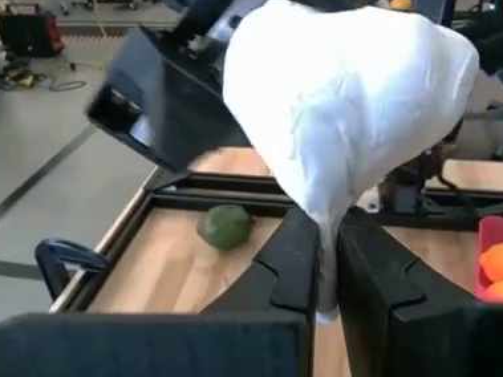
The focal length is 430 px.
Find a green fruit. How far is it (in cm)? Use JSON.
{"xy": [224, 227], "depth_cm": 54.7}
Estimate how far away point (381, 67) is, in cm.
9.3
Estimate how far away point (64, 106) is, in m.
3.103
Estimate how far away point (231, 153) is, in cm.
76.1
